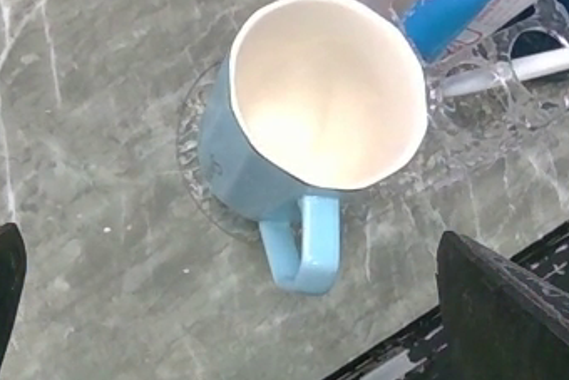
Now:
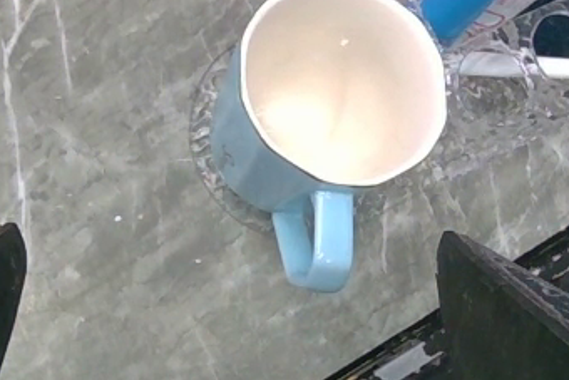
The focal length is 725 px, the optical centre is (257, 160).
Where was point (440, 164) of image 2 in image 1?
[422, 176]
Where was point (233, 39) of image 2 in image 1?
[218, 55]
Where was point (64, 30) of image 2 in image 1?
[53, 46]
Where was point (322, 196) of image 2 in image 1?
[309, 201]
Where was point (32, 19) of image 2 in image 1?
[22, 35]
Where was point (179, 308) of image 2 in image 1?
[168, 318]
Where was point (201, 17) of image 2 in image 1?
[187, 34]
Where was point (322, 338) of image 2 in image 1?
[308, 346]
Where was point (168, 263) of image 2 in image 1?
[156, 273]
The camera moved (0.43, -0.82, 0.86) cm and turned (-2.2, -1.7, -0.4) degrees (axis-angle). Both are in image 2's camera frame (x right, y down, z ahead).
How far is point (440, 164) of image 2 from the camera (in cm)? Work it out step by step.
Match in image 1: (422, 176)
Lens distortion: small
With the camera's turn undone = (422, 176) rotated by (2.2, 1.7, 0.4) degrees = (445, 149)
Parallax in y = 149 − 164 = -15 px
Pixels from centre = 149 − 160 = -11 px
Depth = (focal length × move down − pixels from centre × move ahead) ÷ parallax = (725 × (-0.82) − (-11) × 0.86) ÷ (-15) = (-594.5 − (-9.46)) ÷ (-15) = -585.04 ÷ (-15) = 39.0 cm
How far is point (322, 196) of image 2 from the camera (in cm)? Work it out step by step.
Match in image 1: (309, 201)
Lens distortion: small
With the camera's turn undone = (309, 201) rotated by (2.2, 1.7, 0.4) degrees = (330, 174)
Parallax in y = 174 − 196 = -22 px
Pixels from centre = 174 − 160 = 14 px
Depth = (focal length × move down − pixels from centre × move ahead) ÷ parallax = (725 × (-0.82) − 14 × 0.86) ÷ (-22) = (-594.5 − 12.04) ÷ (-22) = -606.54 ÷ (-22) = 27.6 cm
